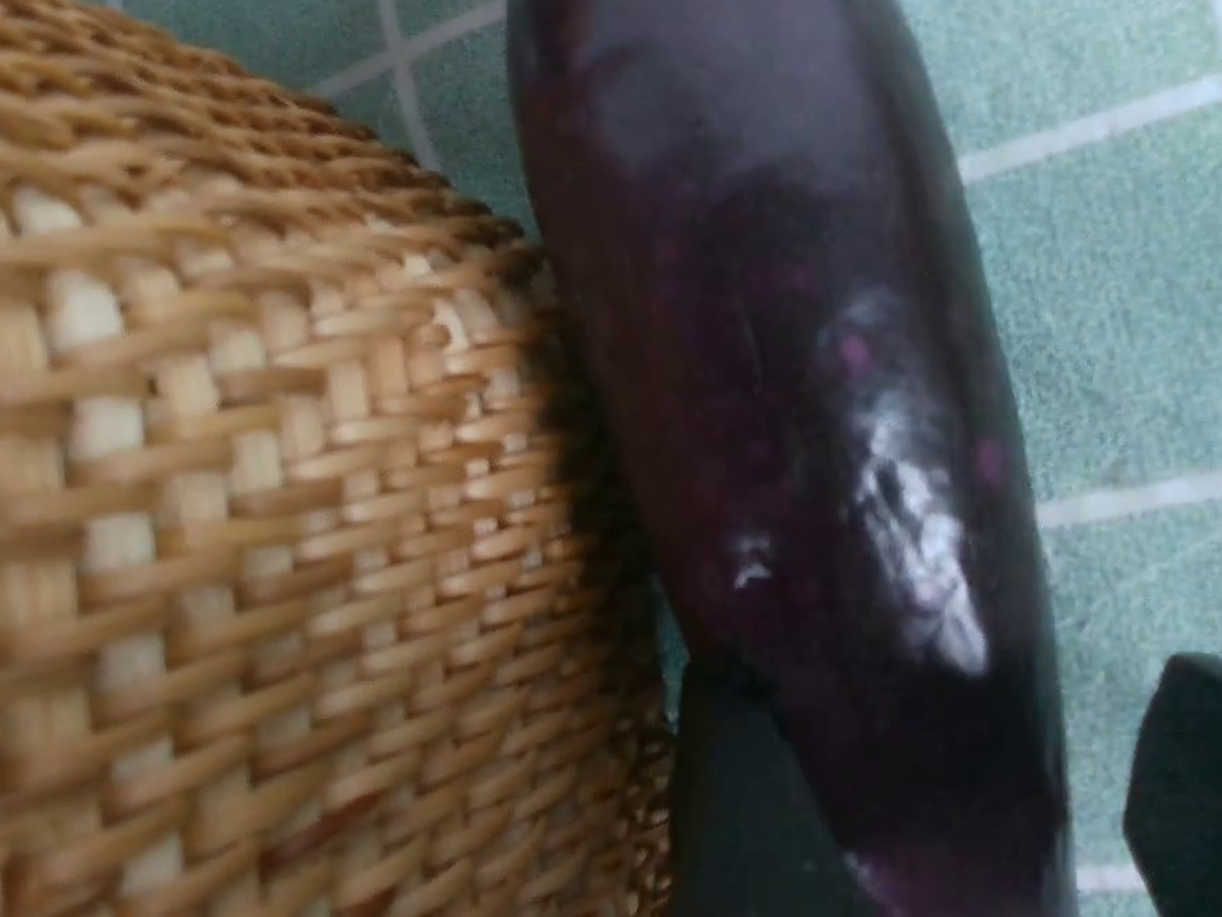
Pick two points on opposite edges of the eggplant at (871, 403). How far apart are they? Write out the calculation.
True size ≈ 3.5 cm
Edges: (628, 475), (1006, 364)
Apparent size = √((1006 − 628)² + (475 − 364)²) = 394 px
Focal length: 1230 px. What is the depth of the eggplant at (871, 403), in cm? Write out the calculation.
Depth = focal length × true size ÷ apparent size = 1230 × 3.5 ÷ 394 = 10.9 cm
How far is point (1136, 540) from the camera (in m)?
0.14
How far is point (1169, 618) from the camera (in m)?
0.13
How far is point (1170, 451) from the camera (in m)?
0.13
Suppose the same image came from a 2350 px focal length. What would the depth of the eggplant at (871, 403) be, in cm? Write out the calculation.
Depth = focal length × true size ÷ apparent size = 2350 × 3.5 ÷ 394 = 20.9 cm
